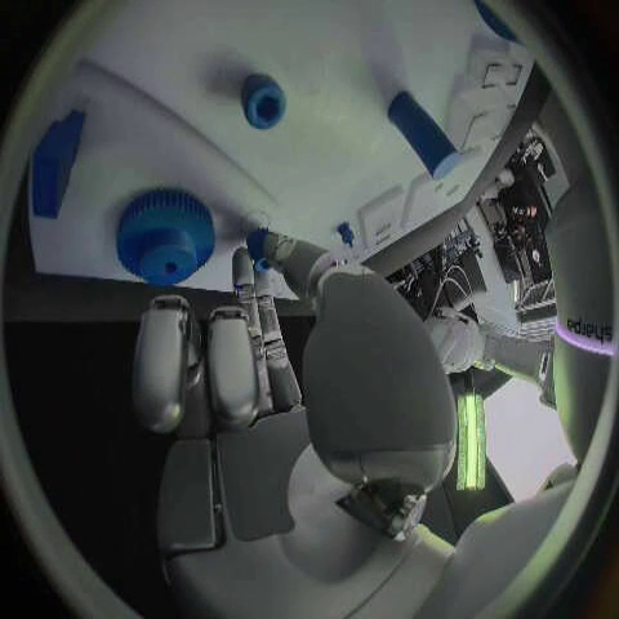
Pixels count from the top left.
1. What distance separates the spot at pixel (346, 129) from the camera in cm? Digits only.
7.8
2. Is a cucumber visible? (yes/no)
No.
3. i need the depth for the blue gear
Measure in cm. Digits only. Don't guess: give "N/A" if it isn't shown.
7.0
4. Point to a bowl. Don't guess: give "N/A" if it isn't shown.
N/A
